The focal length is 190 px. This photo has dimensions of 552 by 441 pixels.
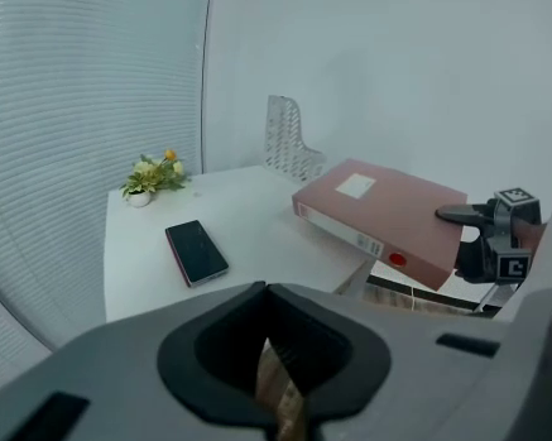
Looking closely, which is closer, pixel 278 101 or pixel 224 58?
pixel 278 101

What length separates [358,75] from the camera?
0.73 metres

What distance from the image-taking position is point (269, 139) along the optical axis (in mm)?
748

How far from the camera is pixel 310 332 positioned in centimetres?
7.7

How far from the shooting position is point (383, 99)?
74.6 centimetres

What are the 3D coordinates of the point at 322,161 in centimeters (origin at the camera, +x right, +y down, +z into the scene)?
(17.2, -21.4, 66.3)

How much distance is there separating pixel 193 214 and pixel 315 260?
305 mm

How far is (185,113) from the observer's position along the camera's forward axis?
774 millimetres

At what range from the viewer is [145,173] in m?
0.46

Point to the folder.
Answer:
(382, 205)

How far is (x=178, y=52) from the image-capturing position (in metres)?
0.59

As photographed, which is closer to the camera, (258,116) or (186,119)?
(186,119)

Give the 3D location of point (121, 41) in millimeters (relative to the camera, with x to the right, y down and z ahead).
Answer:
(-539, -605, 366)

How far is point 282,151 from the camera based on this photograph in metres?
0.71

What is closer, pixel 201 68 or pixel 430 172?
pixel 201 68

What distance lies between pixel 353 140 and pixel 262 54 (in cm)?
71.8

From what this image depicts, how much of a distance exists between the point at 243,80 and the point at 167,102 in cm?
52.7

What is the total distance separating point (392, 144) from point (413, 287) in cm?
98.1
